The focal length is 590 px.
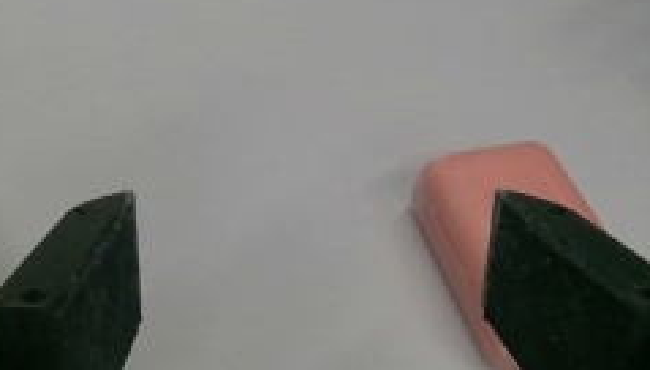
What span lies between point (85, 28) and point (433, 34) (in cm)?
17.2

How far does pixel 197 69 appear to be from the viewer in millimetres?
270

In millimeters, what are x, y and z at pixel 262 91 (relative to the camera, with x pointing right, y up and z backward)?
(-29, 42, -267)

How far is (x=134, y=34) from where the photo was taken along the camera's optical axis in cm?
27.8

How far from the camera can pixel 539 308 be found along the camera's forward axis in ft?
0.295

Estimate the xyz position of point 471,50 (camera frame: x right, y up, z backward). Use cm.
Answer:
(7.1, 6.6, -30.3)

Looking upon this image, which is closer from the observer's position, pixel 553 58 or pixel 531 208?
pixel 531 208

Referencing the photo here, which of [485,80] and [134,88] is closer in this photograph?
[134,88]

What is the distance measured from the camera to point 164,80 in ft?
0.862

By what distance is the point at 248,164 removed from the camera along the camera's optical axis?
0.789 ft

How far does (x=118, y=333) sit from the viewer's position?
8.5 cm

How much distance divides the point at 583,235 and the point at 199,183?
0.547 ft

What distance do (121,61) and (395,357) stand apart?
178mm

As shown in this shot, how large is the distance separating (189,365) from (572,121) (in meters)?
0.201

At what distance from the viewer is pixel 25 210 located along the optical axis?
0.212 m

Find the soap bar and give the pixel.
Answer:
[477, 227]

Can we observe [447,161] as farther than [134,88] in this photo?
No

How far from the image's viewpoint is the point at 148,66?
26.7cm
